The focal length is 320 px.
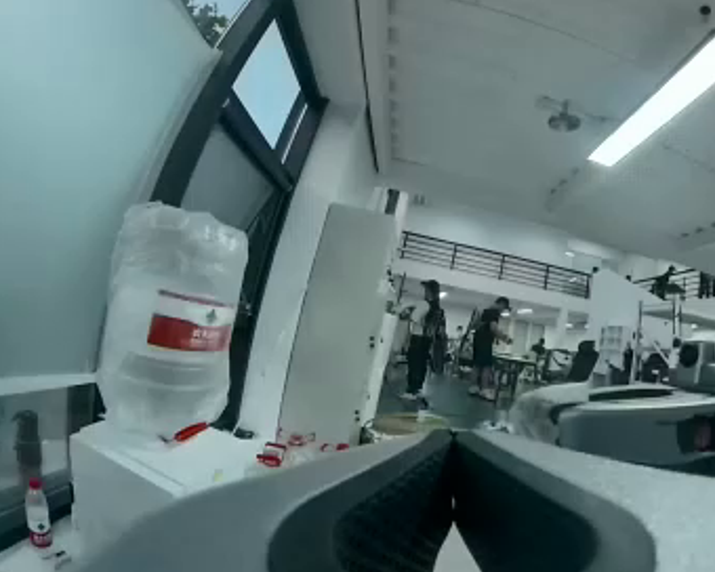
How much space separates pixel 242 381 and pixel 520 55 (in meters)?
2.585

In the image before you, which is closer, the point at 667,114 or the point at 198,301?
the point at 198,301

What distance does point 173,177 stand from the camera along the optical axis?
3.546 feet

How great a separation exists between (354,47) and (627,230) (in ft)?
11.801

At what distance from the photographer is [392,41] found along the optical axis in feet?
5.747

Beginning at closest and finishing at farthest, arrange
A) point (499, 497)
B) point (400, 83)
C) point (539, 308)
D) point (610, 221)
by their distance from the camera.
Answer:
point (499, 497) < point (400, 83) < point (610, 221) < point (539, 308)

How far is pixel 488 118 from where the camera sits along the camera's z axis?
7.092 ft

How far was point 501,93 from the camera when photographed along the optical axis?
73.09 inches

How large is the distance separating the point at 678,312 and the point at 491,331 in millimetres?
2674

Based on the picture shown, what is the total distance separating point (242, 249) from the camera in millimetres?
723

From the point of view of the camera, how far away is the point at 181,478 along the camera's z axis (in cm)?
124.3

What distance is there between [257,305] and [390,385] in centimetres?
248.2

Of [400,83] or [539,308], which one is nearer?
[400,83]

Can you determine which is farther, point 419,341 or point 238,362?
point 419,341

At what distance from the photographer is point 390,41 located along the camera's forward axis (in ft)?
5.768

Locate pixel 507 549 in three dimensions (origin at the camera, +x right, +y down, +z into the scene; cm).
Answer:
(3.5, 7.2, 6.4)

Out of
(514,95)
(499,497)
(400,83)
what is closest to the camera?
(499,497)

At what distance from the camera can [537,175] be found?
2.667m

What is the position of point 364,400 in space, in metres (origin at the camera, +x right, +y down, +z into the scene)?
(0.029, 0.775, 2.116)

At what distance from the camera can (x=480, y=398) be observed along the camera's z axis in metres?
4.456

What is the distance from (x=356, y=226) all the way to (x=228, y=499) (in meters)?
1.960

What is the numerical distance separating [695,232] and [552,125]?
2935mm

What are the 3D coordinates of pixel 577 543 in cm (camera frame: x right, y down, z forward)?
(3.9, 5.2, 4.2)
